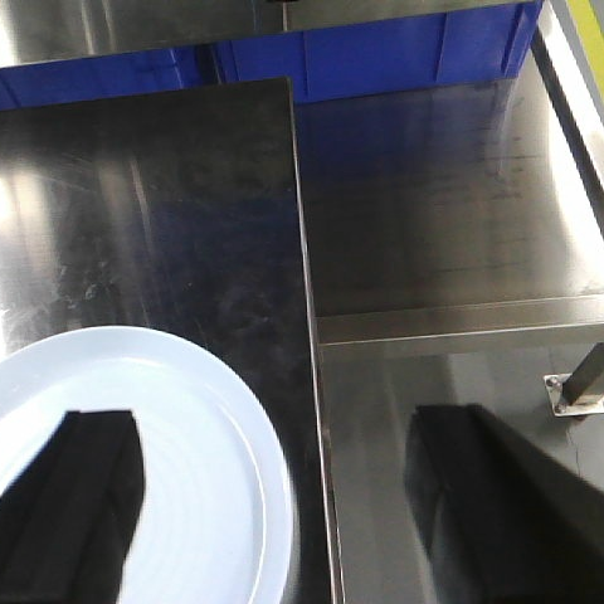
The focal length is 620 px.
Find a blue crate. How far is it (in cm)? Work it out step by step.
Pixel: (477, 44)
Edges: (221, 79), (530, 38)
Apparent size = √((530 - 221)² + (79 - 38)²) = 312 px
Actual size ≈ 45.5 cm
Distance from the camera = focal length · actual size / apparent size = 620 · 45.5 / 312 = 90.4 cm
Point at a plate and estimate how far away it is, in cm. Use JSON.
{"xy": [214, 537], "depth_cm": 27.7}
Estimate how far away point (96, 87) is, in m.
0.924
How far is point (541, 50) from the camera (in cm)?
101.0
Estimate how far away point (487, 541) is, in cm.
8.1
